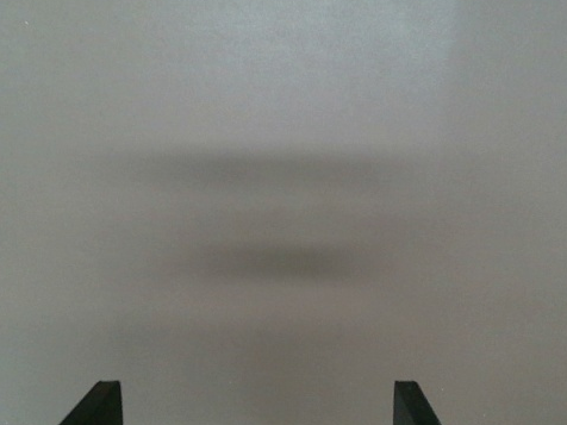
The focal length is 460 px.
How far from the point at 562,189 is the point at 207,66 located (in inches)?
14.16

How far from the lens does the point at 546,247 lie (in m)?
0.46

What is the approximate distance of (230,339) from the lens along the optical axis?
0.50m

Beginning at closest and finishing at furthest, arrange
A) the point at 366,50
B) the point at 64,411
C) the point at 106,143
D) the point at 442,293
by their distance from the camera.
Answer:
1. the point at 366,50
2. the point at 106,143
3. the point at 442,293
4. the point at 64,411

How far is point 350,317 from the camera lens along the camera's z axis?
1.591ft

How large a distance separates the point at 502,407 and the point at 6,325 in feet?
1.82

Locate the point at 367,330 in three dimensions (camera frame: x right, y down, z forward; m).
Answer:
(0.089, 0.125, 0.488)

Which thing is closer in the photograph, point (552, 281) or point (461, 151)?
point (461, 151)

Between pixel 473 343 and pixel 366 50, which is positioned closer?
pixel 366 50

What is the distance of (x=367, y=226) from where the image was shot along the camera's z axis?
459mm

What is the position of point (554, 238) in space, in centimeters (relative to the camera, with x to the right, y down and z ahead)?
(27.1, 2.6, 45.6)

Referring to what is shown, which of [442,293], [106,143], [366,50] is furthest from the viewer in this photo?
[442,293]

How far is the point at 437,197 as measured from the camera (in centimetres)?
44.9

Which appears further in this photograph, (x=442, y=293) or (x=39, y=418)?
(x=39, y=418)

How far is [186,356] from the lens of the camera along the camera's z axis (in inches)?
19.80

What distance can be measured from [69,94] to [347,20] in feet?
0.87

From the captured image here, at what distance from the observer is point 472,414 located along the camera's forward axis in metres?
0.51

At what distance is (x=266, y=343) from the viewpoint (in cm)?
49.6

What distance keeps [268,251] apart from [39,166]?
24.0cm

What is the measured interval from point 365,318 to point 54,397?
0.36 m

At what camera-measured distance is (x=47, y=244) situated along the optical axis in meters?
0.47

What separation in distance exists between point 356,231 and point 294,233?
62 mm

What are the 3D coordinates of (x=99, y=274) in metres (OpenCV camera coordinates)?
(-0.192, 0.065, 0.481)
